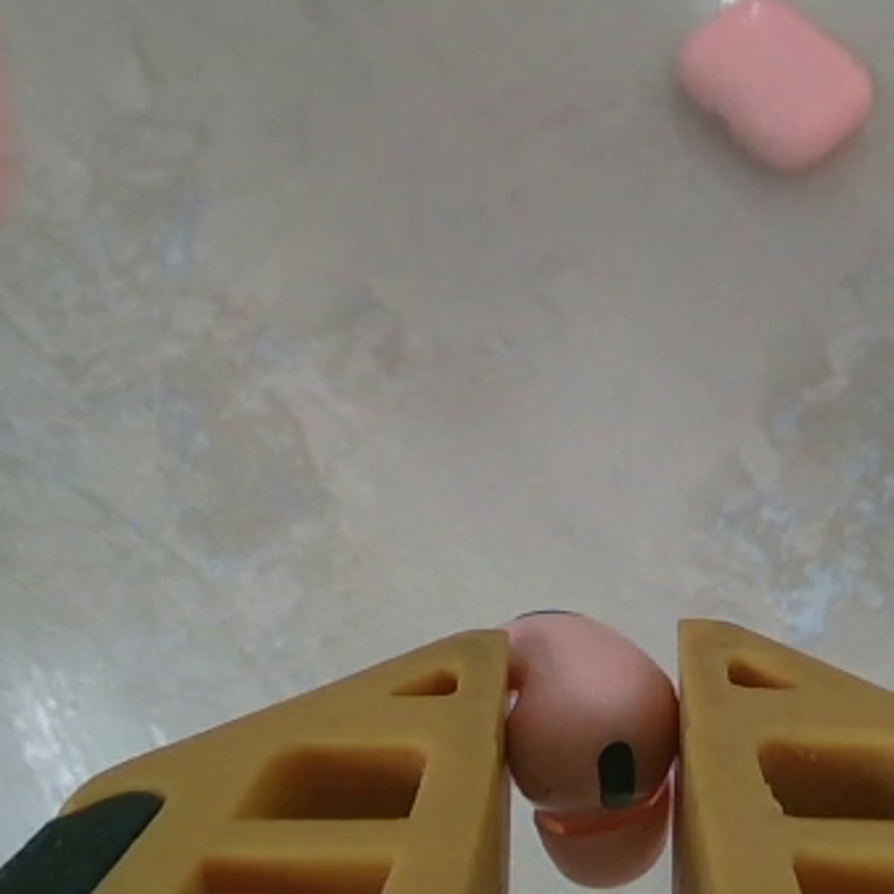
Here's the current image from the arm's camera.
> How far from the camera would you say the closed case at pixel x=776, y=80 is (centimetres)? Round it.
~32 centimetres.
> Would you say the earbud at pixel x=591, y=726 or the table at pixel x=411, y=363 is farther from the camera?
The table.
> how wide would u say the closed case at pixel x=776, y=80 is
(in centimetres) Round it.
~6 centimetres.
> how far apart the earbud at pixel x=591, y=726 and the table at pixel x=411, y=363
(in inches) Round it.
~9 inches.
